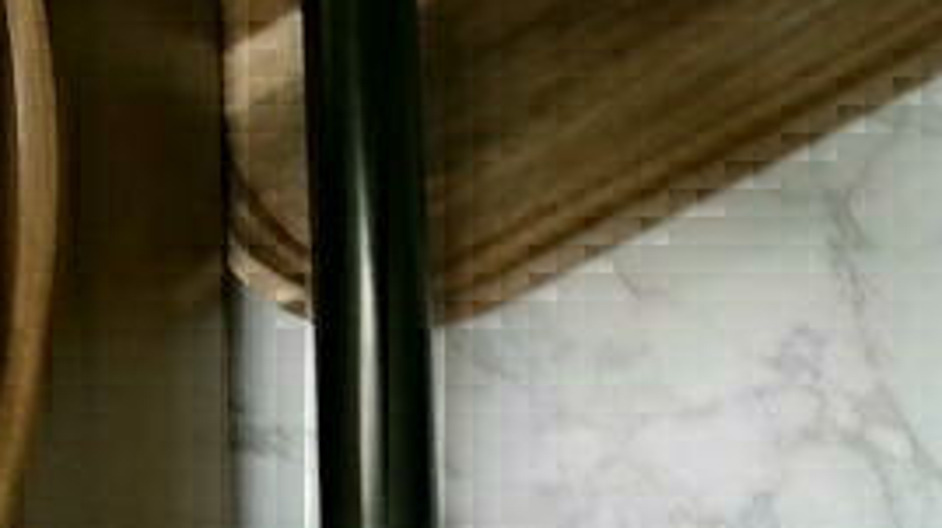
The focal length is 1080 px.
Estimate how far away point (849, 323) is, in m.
0.258
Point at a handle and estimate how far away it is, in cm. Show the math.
Position in the image: (365, 148)
Edge pixels: (308, 134), (417, 130)
Size in the image = √((417 - 308)² + (134 - 130)²) = 109 px
Physical size ≈ 2.0 cm
Distance = focal length × physical size / size in the image = 1080 × 2.0 / 109 = 19.8 cm
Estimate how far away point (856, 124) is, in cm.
26.0
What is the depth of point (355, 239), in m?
0.193
